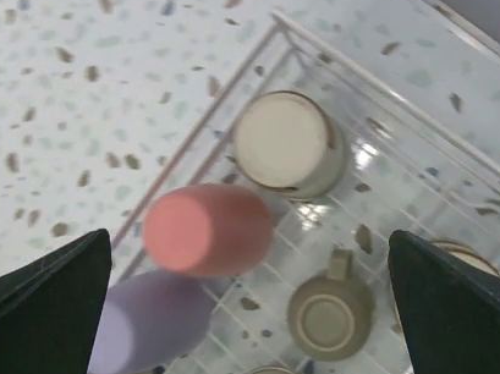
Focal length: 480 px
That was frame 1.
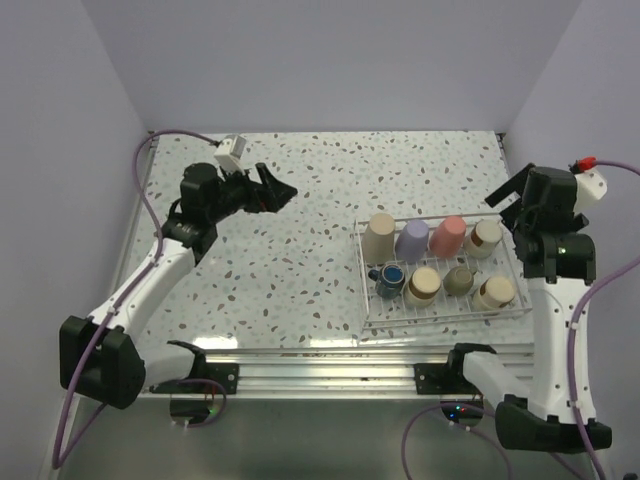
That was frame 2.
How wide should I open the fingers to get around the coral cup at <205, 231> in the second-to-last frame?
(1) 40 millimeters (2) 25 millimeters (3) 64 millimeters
3

